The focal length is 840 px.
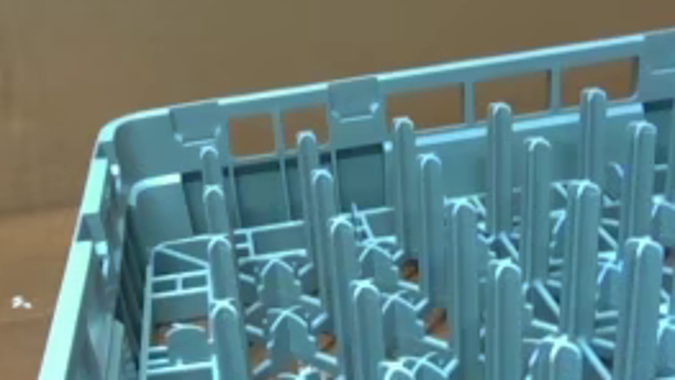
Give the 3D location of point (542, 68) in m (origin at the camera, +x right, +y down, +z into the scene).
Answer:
(0.118, -0.071, 0.513)

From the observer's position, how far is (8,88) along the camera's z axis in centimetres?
58.5

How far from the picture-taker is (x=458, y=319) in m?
0.385

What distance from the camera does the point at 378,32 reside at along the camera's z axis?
0.609m

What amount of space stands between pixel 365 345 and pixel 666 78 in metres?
0.305

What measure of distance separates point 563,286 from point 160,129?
0.793ft

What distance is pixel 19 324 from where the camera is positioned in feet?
1.569

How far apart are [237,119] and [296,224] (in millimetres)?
76

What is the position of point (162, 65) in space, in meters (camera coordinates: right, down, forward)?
(-0.127, -0.090, 0.595)

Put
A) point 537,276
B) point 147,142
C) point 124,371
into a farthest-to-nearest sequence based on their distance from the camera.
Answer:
point 147,142, point 537,276, point 124,371

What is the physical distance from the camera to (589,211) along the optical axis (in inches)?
14.73

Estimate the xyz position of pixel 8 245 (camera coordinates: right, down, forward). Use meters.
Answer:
(-0.239, 0.040, 0.578)

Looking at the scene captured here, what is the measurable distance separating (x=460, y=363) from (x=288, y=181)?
0.577 ft

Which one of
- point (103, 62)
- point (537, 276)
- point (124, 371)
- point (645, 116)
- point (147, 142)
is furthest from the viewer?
point (103, 62)

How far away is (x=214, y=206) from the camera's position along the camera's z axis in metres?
0.495

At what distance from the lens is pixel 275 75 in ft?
2.006

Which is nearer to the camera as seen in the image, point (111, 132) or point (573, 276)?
point (573, 276)

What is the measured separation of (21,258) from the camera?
55.5cm

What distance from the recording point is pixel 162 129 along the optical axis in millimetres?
491

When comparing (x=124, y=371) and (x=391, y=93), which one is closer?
(x=124, y=371)

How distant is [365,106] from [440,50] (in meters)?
0.138

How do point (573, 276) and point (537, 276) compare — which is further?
point (537, 276)

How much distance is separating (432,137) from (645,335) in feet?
0.683
